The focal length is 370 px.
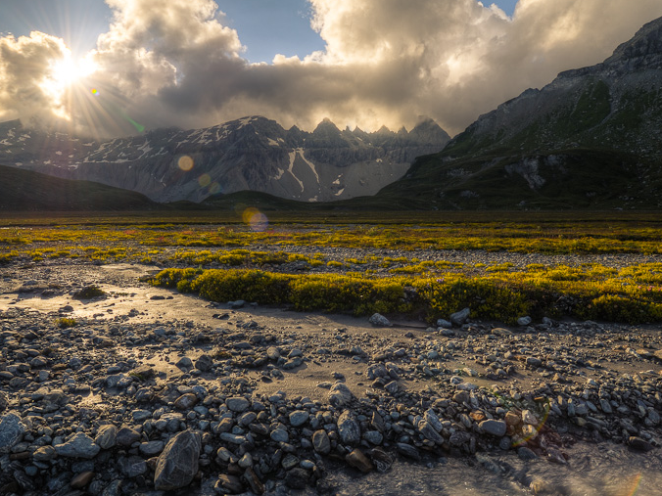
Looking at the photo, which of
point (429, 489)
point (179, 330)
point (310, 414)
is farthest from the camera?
point (179, 330)

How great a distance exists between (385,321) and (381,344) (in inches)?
87.2

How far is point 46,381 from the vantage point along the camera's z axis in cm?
816

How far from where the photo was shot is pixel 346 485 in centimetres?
581

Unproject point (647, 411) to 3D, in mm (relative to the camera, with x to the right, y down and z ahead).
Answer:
(6346, 3319, 7562)

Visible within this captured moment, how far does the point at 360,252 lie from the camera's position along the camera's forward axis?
3673 centimetres

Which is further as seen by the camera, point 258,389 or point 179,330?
point 179,330

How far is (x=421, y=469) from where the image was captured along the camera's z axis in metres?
6.22

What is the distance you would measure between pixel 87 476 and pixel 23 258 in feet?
111

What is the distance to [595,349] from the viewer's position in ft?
35.2

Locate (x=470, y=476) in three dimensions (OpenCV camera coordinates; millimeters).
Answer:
(2287, 3795, 6040)

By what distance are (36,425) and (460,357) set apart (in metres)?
9.51

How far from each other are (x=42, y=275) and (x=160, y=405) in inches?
857

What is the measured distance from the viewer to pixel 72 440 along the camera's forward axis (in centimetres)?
596

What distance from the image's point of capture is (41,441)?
5.96 metres

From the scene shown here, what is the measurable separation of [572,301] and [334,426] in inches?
462

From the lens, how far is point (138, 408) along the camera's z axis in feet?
23.3

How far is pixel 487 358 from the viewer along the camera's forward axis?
32.3 feet

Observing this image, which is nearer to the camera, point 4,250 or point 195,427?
point 195,427

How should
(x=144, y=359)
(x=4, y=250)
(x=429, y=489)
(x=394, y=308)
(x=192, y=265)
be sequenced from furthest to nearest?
(x=4, y=250)
(x=192, y=265)
(x=394, y=308)
(x=144, y=359)
(x=429, y=489)

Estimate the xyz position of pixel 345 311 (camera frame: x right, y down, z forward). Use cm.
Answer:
(54, 260, 1474)

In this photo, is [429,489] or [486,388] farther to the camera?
[486,388]

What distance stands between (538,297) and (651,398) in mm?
6700
